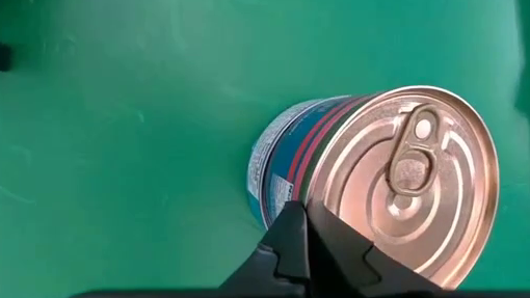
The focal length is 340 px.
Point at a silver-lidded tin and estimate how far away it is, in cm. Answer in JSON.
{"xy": [387, 154], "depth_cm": 12.5}
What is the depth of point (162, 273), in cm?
17.9
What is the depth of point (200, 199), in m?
0.178
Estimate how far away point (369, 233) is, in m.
0.127
